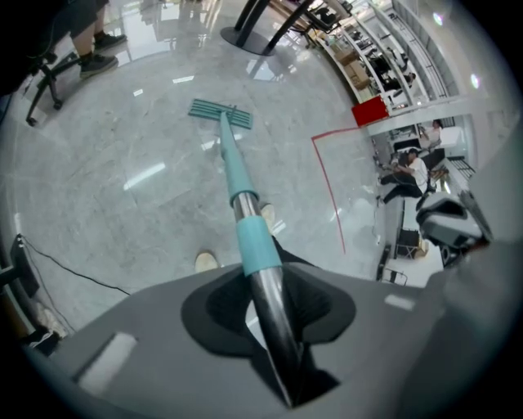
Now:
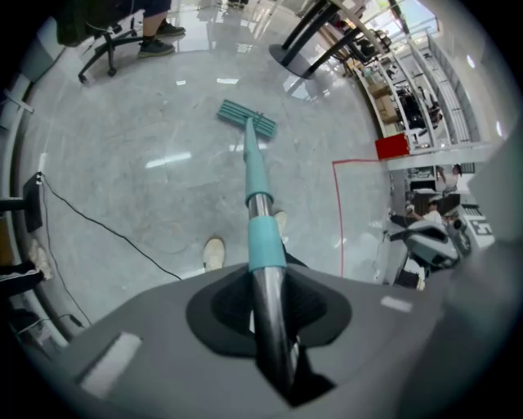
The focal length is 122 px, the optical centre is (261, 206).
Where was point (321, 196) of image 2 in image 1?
[307, 177]
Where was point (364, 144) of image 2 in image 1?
[340, 113]
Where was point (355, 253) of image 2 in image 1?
[352, 225]
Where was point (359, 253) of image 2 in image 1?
[357, 224]
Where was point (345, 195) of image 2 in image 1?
[331, 170]
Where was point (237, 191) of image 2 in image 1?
[213, 194]
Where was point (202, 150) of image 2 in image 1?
[163, 160]
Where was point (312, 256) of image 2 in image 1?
[311, 240]
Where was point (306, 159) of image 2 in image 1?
[283, 141]
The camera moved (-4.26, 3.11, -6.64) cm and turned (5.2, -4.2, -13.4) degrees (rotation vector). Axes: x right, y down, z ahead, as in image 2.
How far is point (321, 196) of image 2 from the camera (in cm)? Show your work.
Match in image 1: (307, 177)
Lens distortion: small
With the camera's turn undone = (307, 177) rotated by (-5.2, 4.2, 13.4) degrees = (321, 200)
Disparity in y = 200 - 196 = 4 px, too small to triangulate
Depth by eye ≈ 88.7 cm
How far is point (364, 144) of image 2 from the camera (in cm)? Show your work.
Match in image 1: (340, 113)
Lens distortion: too large to triangulate
Depth by eye ≈ 125.0 cm
